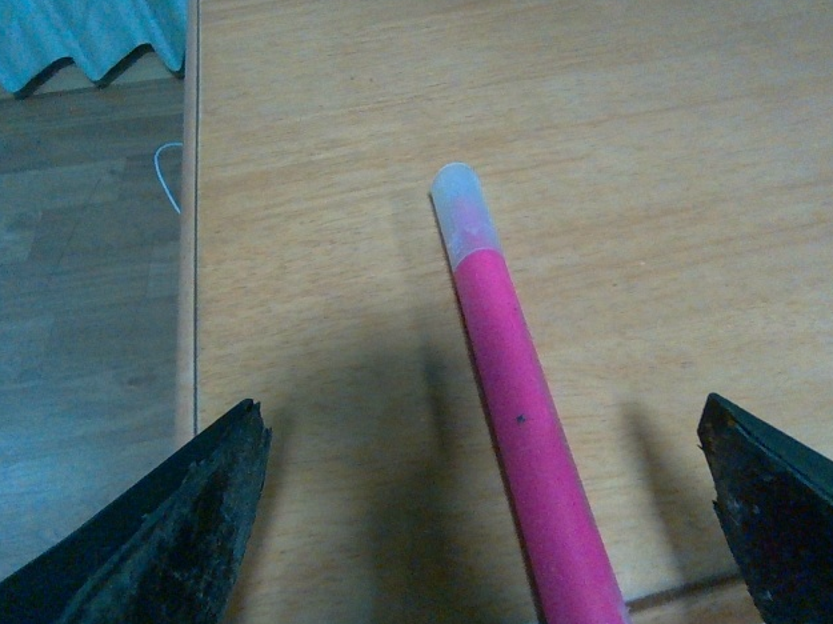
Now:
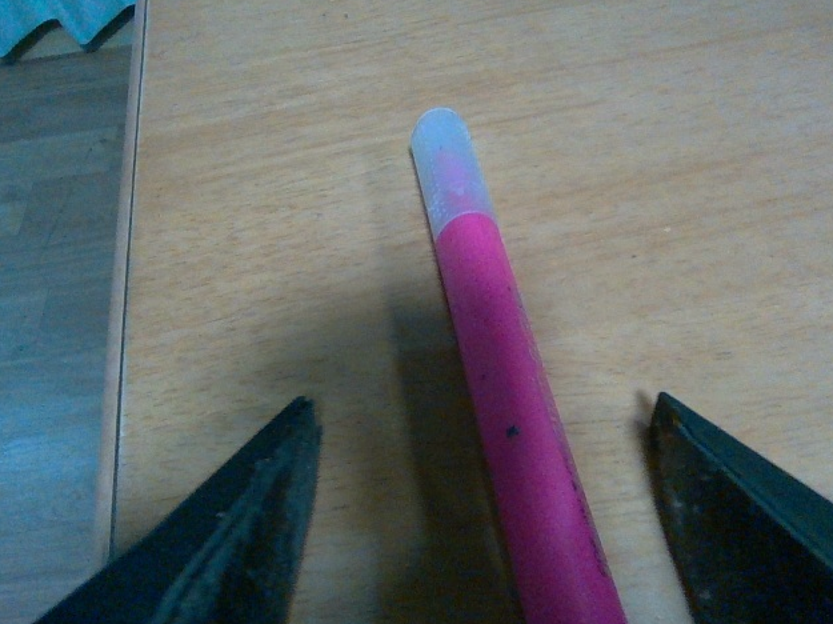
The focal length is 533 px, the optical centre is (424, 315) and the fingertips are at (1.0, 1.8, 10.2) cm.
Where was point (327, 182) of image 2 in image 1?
[360, 221]
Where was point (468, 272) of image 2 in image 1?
[482, 296]
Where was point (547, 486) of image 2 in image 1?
[550, 460]
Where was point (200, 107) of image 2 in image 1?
[250, 156]
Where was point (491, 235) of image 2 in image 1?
[500, 267]
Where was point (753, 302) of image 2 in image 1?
[712, 321]
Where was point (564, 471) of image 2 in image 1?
[562, 451]
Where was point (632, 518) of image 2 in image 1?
[614, 491]
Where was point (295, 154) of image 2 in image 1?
[332, 197]
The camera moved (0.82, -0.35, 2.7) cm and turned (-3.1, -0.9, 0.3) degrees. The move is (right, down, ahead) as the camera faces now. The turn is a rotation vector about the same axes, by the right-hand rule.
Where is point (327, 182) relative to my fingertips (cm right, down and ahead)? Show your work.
Same point in image 1: (360, 221)
Lens distortion: small
With the camera's turn undone = (360, 221) rotated by (3.1, 0.9, -0.3) degrees = (367, 191)
Disparity in x = 367 − 327 = 40 px
Pixels from centre = 367 − 424 = -57 px
Depth = (focal length × move right − pixels from centre × move ahead) ÷ disparity = (533 × 0.82 − (-57) × 2.7) ÷ 40 = (437.06 − (-153.9)) ÷ 40 = 590.96 ÷ 40 = 14.8 cm
Right of the camera = (x − centre x) × depth ÷ focal length = (327 − 424) × 14.8 ÷ 533 = -2.7 cm
Down from the camera = (y − centre y) × depth ÷ focal length = (182 − 315) × 14.8 ÷ 533 = -3.7 cm
Offset = (right, down, depth) − fingertips = (-2.7, -3.7, 14.8) − (1.0, 1.8, 10.2) = (-3.7, -5.5, 4.6) cm
Would closing now pinch that exact spot? no
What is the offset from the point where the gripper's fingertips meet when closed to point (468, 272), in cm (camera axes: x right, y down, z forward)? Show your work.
Same point in image 1: (482, 296)
Lens distortion: small
With the camera's turn undone = (482, 296) rotated by (3.1, 0.9, -0.3) degrees = (491, 267)
Disparity in x = 491 − 468 = 23 px
Pixels from centre = 491 − 424 = 67 px
Depth = (focal length × move right − pixels from centre × move ahead) ÷ disparity = (533 × 0.82 − 67 × 2.7) ÷ 23 = (437.06 − 180.9) ÷ 23 = 256.16 ÷ 23 = 11.1 cm
Right of the camera = (x − centre x) × depth ÷ focal length = (468 − 424) × 11.1 ÷ 533 = 0.9 cm
Down from the camera = (y − centre y) × depth ÷ focal length = (272 − 315) × 11.1 ÷ 533 = -0.9 cm
Offset = (right, down, depth) − fingertips = (0.9, -0.9, 11.1) − (1.0, 1.8, 10.2) = (-0.1, -2.7, 0.9) cm
Would closing now pinch that exact spot? no
